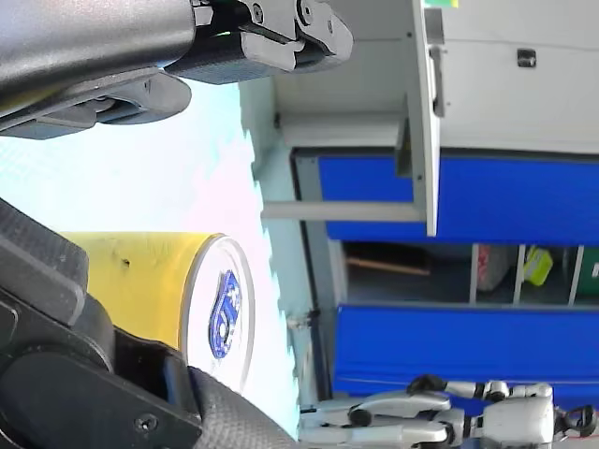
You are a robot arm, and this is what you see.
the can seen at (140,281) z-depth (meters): 0.16
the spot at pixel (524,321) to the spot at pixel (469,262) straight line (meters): 0.39
